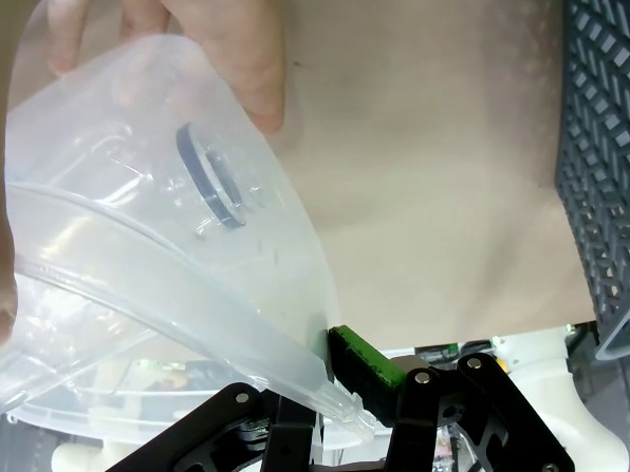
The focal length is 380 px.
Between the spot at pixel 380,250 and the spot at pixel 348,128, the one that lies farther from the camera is the spot at pixel 380,250.
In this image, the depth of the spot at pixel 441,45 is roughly 16.7 cm.
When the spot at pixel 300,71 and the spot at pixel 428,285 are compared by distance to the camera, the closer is the spot at pixel 300,71.
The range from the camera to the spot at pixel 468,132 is 20.8 cm.
